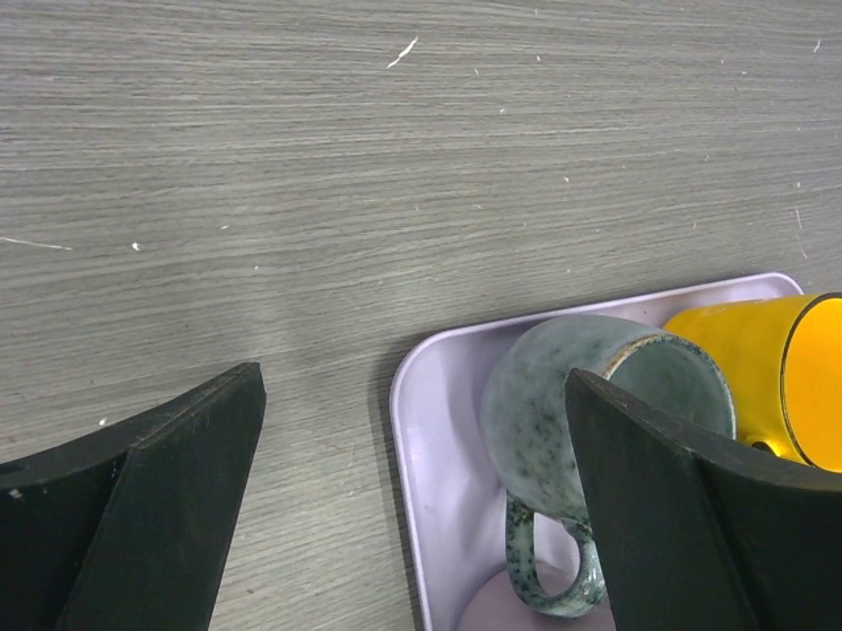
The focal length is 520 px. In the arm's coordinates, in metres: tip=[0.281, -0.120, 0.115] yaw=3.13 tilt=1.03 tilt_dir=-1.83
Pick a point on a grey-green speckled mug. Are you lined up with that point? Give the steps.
Grey-green speckled mug: at (691, 381)
Going straight down, the gripper lands at: (335, 372)
Error right in the picture ≈ 0.138 m
Error up in the picture ≈ -0.002 m
Picture right, in the arm's axes = (cos(yaw), sin(yaw)) = (cos(3.13), sin(3.13)) = (-1.000, 0.012)
Picture up, in the arm's axes = (-sin(yaw), cos(yaw)) = (-0.012, -1.000)
Move = error right × picture right + error up × picture up = 0.138 × (-1.000, 0.012) + (-0.002) × (-0.012, -1.000) = (-0.138, 0.004) m
Goal = tip + move = (0.281, -0.120) + (-0.138, 0.004) = (0.143, -0.116) m
Length of the move = √((-0.138)² + 0.004²) = 0.138 m
Lined up (within 0.02 m)? 0.138 ≥ 0.02, so no
